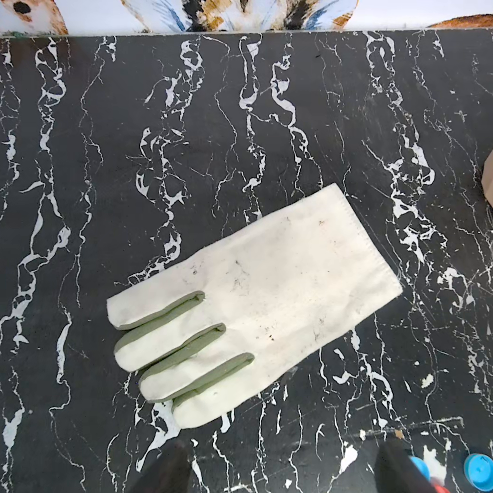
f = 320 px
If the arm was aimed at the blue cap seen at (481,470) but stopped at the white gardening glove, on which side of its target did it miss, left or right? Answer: Left.
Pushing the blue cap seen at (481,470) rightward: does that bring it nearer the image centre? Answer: No.
